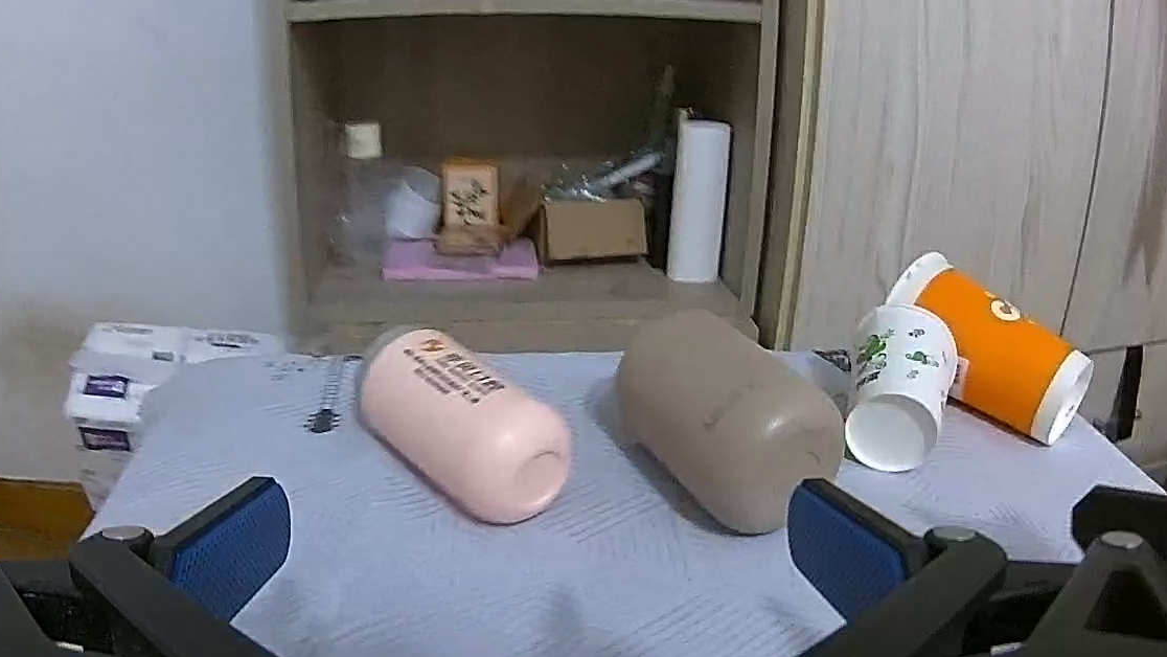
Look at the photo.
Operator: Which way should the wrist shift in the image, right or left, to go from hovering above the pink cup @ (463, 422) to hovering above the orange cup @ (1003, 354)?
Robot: right
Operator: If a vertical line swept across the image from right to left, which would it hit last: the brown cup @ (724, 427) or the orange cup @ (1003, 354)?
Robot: the brown cup
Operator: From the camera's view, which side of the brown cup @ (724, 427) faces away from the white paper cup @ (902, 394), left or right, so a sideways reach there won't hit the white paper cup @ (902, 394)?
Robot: left
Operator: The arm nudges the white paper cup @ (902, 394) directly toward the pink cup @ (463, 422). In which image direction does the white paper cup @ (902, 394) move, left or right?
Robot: left
